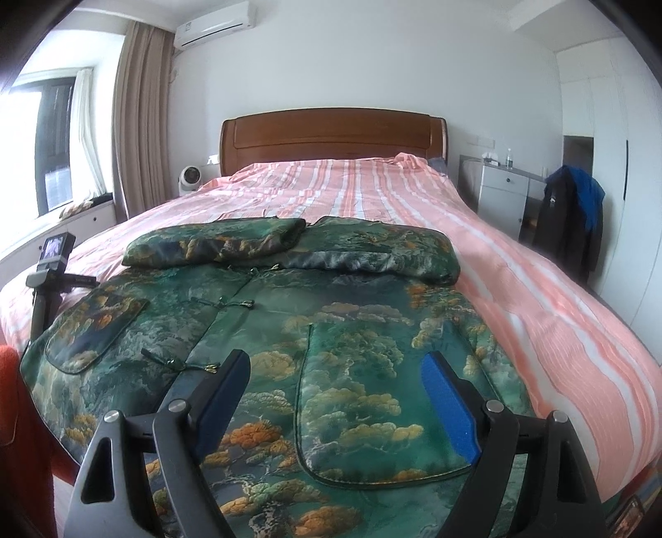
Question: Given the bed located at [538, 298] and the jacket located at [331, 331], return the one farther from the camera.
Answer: The bed

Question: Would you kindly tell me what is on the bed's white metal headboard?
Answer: The headboard is actually brown and looks wooden, rather than white metal, and nothing is resting on it.

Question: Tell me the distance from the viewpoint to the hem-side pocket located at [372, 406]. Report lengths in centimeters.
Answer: 15.7 centimeters

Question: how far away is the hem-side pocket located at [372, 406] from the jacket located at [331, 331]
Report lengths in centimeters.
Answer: 8.2 centimeters

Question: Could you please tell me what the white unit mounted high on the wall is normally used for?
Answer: It is an air conditioner, normally used to cool or heat the room.

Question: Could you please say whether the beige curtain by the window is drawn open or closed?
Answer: The beige curtain is drawn open, gathered to the side of the window.

